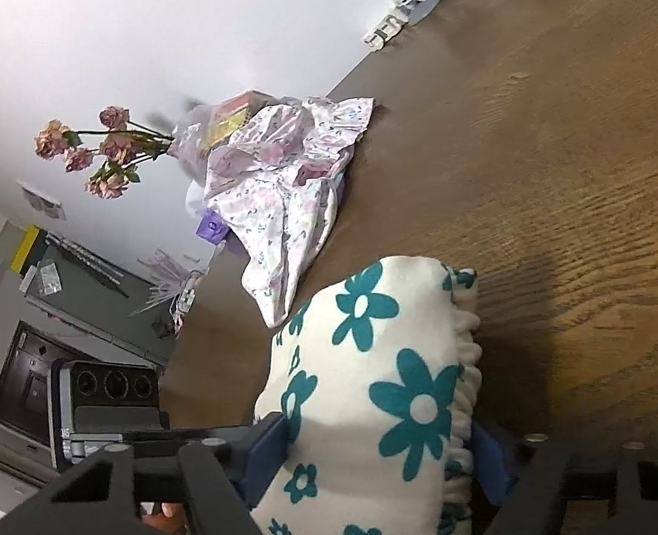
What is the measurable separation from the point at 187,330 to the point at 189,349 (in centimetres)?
14.8

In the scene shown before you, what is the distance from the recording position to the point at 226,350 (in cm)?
54.9

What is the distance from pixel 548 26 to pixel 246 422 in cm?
38.7

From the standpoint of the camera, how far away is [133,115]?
1176mm

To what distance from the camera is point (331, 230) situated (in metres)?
0.397

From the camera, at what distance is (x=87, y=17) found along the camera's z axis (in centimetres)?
82.0

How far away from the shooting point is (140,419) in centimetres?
31.1

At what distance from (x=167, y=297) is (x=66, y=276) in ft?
3.281

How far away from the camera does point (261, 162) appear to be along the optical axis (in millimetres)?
493

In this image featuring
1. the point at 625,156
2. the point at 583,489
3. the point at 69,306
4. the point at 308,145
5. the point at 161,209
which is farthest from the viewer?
the point at 69,306

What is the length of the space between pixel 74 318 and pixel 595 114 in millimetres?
3581

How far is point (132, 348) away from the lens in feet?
10.426

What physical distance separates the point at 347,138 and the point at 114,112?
0.699m

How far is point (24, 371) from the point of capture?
12.626 ft

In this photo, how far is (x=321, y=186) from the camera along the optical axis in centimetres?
40.8

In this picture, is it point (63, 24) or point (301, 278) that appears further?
point (63, 24)

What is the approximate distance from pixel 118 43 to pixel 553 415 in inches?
44.29

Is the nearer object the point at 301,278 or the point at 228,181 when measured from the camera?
the point at 301,278

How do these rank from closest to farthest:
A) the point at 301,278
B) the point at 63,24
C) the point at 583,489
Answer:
the point at 583,489, the point at 301,278, the point at 63,24

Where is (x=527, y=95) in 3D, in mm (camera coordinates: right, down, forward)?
(108, -100, 222)

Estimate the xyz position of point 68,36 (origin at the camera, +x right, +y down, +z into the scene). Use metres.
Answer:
(-0.682, -0.605, 0.895)

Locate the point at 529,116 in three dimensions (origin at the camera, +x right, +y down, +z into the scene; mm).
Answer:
(103, -83, 211)

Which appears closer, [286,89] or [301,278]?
[301,278]
